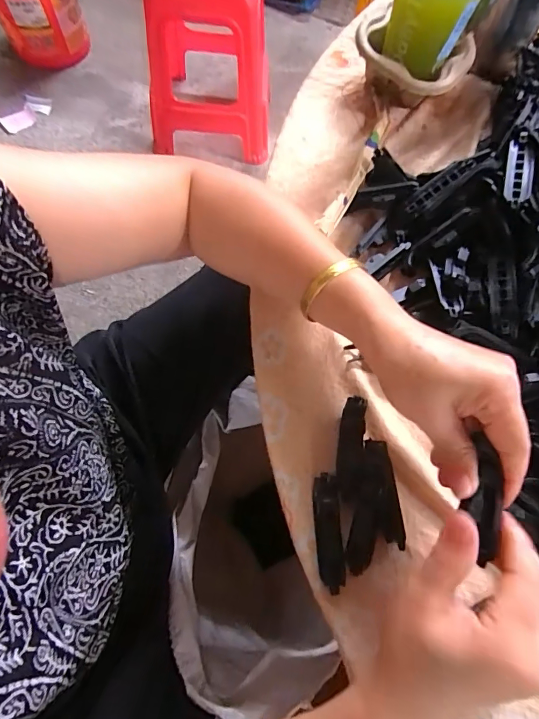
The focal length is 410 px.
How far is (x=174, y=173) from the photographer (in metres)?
0.316

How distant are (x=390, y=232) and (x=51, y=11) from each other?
1450 mm

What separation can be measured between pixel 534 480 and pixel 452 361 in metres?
0.134

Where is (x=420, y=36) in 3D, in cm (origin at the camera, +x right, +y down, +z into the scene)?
(13.9, -29.7, 37.1)

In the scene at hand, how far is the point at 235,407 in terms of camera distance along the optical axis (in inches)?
23.22

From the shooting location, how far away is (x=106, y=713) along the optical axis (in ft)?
1.339

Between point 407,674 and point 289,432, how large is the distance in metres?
0.160

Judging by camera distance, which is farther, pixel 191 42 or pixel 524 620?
pixel 191 42

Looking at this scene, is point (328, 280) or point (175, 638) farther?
point (175, 638)

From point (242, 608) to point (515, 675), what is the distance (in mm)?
541

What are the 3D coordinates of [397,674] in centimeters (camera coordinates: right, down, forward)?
(6.9, 16.8, 22.0)

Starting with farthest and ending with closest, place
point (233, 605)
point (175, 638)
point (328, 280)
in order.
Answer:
point (233, 605), point (175, 638), point (328, 280)

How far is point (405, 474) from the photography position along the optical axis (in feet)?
1.007

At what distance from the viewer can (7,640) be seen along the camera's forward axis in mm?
244

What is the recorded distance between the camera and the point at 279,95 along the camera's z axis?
5.369 ft

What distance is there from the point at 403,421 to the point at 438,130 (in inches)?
12.17

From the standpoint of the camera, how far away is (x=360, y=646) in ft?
0.888

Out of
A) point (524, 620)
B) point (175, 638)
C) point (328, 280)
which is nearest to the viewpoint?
point (524, 620)

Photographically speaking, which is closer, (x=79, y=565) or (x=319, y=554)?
(x=319, y=554)

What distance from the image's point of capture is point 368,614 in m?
0.277

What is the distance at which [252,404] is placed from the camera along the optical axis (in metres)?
0.592

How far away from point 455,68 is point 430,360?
1.112 ft

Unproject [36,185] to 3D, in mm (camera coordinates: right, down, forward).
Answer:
(-138, -104, 248)
